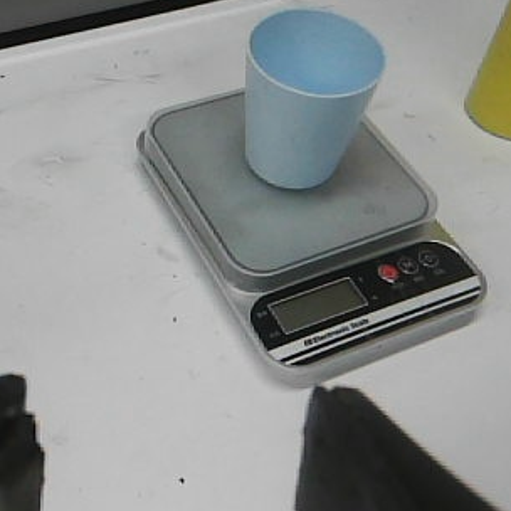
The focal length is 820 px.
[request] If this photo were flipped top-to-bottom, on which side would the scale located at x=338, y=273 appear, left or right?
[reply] Right
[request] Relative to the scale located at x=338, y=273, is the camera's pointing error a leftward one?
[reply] Yes
